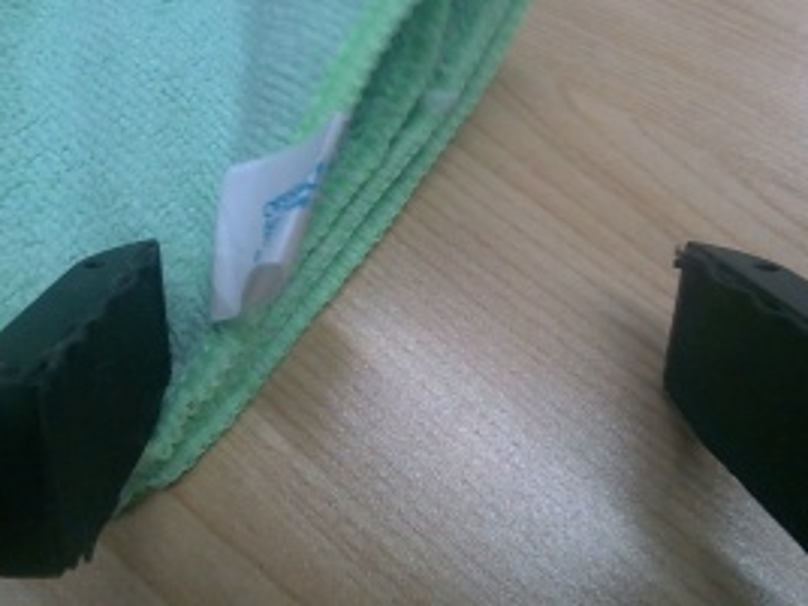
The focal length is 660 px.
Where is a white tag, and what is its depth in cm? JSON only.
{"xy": [269, 185], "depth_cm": 8.5}
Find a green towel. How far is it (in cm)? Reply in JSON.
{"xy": [16, 61], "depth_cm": 10.6}
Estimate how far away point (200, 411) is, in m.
0.092
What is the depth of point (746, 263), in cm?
7.9
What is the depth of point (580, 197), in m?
0.119
